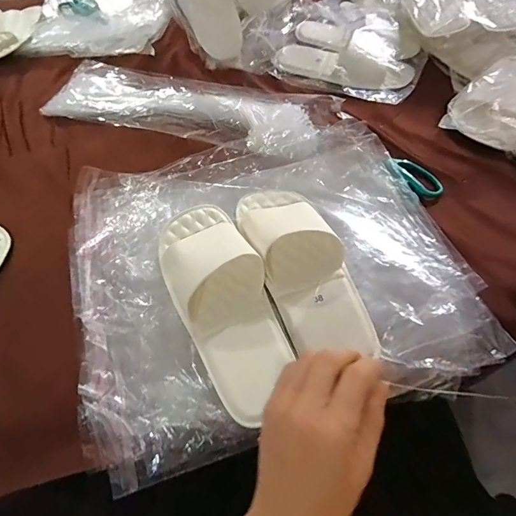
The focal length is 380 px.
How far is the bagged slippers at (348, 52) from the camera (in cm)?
68.4
